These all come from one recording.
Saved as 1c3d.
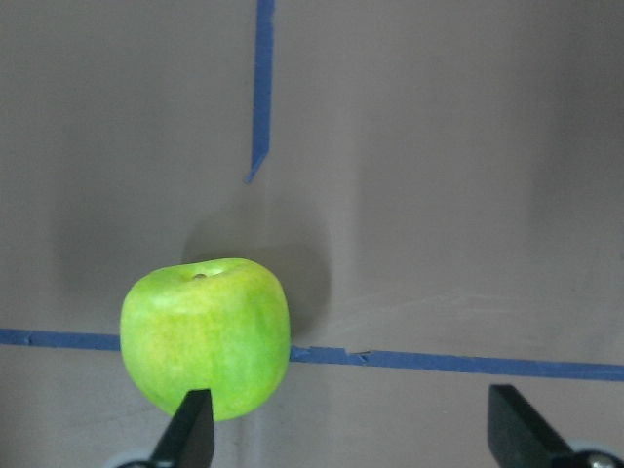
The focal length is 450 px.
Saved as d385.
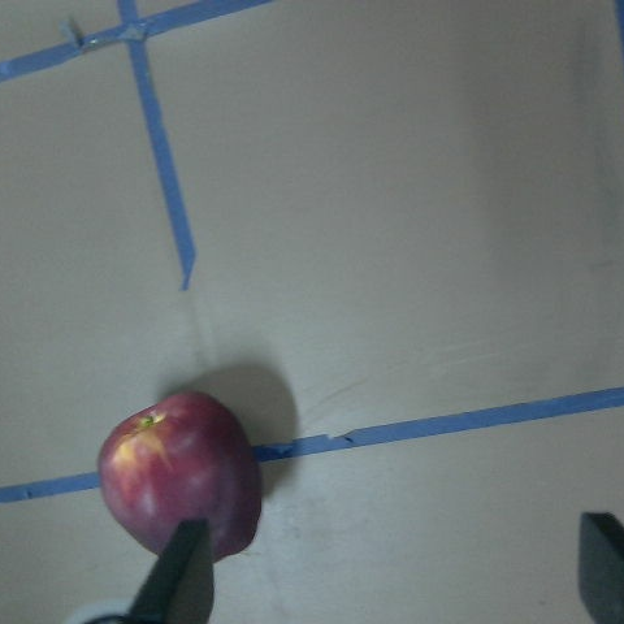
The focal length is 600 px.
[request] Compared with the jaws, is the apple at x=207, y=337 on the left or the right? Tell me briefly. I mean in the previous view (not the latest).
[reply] Left, as far as I can tell.
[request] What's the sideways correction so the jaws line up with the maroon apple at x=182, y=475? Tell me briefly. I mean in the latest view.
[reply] About 9.0 cm to the left.
